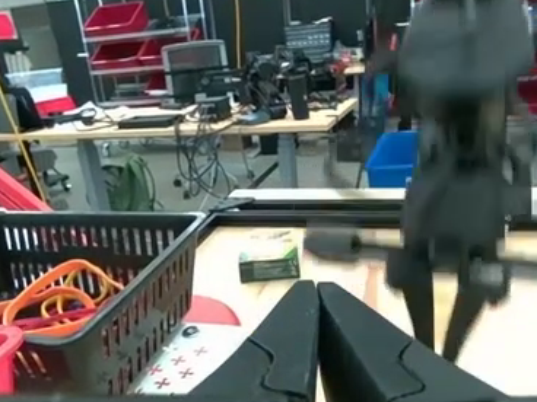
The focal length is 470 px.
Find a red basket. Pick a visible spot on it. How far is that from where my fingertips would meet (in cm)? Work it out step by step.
Where the fingertips would meet: pixel (319, 306), depth ~ 11.0 cm
Red basket: pixel (117, 18), depth ~ 428.9 cm
Forward = object depth - fingertip depth = 428.9 - 11.0 = 417.9 cm
Right of the fingertips ~ -145.1 cm
Down from the fingertips ~ -190.4 cm
Total distance = sqrt(forward**2 + right**2 + down**2) = sqrt(417.9**2 + (-145.1)**2 + (-190.4)**2) = 481.6 cm
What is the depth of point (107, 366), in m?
0.176
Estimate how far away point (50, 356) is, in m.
0.156
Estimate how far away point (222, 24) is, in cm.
427.2
